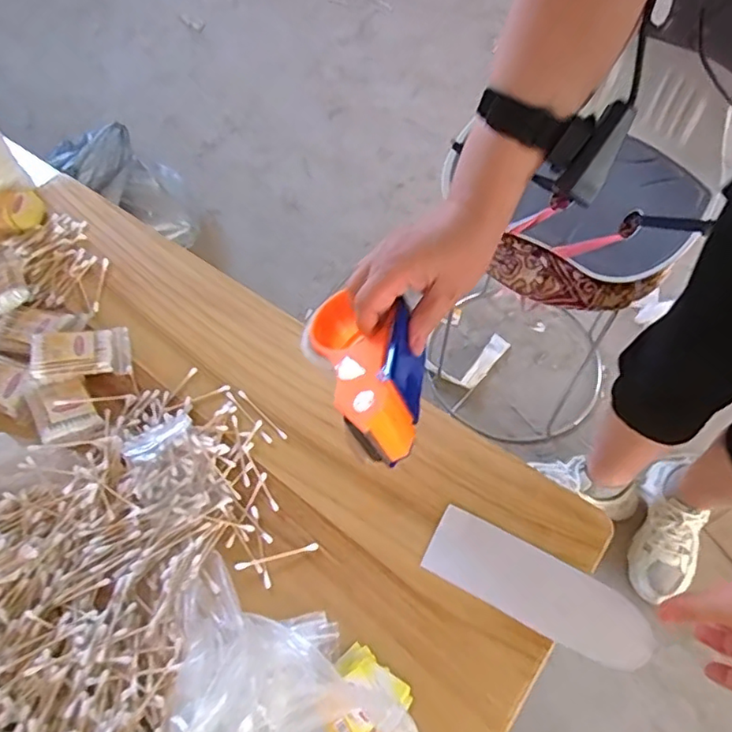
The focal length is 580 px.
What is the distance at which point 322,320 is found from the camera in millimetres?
511

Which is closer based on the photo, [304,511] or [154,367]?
[304,511]

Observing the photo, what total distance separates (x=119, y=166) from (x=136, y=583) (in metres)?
1.097

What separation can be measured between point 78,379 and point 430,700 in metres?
0.438

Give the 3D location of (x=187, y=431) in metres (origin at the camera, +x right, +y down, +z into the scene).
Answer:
(-0.166, 0.061, 0.542)

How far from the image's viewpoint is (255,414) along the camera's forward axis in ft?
1.899

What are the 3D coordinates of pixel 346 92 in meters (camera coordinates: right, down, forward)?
(-0.056, -0.786, 1.674)

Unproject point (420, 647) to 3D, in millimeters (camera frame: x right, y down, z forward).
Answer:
(44, 228, 472)

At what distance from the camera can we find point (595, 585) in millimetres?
478

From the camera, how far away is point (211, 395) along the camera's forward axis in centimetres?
58.7

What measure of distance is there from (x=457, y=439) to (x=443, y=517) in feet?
0.263

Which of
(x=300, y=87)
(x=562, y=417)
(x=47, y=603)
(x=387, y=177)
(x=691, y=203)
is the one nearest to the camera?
(x=47, y=603)

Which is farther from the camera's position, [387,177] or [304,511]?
[387,177]

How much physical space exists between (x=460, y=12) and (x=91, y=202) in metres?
1.538

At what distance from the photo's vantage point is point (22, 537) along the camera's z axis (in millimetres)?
498

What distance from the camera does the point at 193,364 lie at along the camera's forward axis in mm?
612

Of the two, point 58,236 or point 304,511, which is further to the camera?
point 58,236

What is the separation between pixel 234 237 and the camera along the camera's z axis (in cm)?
137.5

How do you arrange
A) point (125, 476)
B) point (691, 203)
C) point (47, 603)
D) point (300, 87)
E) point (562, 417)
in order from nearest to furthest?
point (47, 603), point (125, 476), point (691, 203), point (562, 417), point (300, 87)

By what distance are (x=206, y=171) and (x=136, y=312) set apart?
3.169 ft

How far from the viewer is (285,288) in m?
1.291

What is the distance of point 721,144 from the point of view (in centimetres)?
79.6

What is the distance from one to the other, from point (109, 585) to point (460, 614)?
29.1 centimetres
